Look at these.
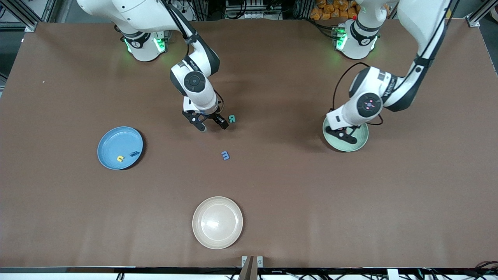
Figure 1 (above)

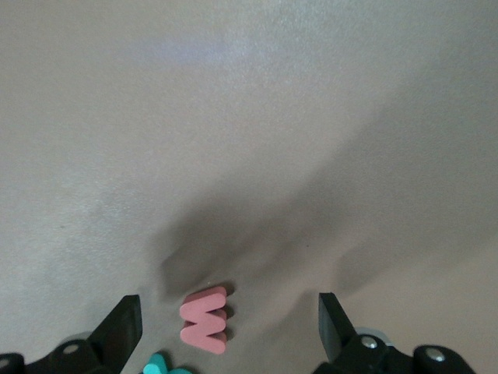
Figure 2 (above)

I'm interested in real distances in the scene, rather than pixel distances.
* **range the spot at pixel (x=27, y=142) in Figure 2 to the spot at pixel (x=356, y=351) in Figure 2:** 0.169 meters
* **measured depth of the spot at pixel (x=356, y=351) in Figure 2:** 0.100 meters
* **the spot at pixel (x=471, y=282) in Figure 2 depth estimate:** 0.160 meters
